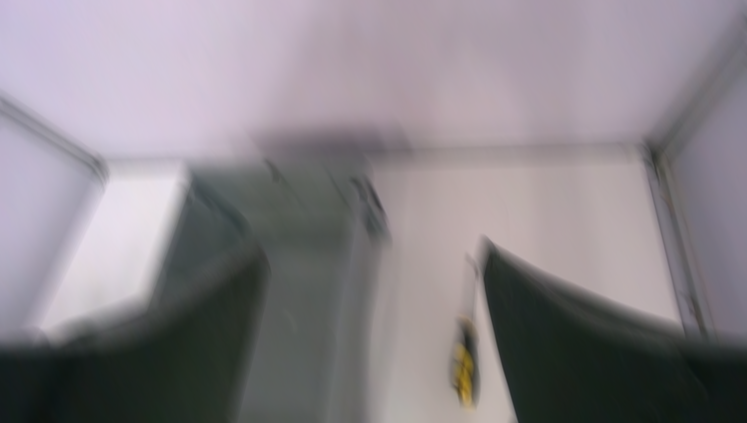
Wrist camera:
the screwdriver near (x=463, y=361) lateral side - Right
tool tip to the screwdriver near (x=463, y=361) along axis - 3.3 inches
